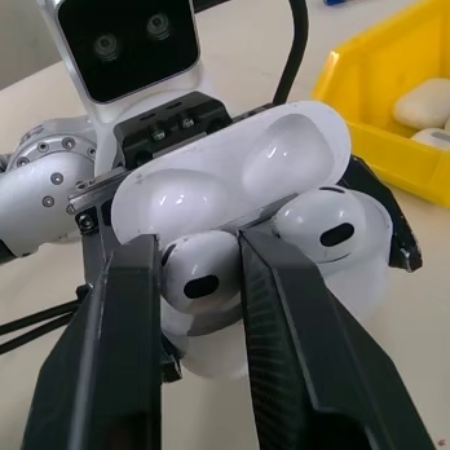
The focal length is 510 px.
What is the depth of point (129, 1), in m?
0.154
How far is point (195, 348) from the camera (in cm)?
11.2
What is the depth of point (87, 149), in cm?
23.9
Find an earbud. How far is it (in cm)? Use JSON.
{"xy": [323, 221], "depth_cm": 10.6}
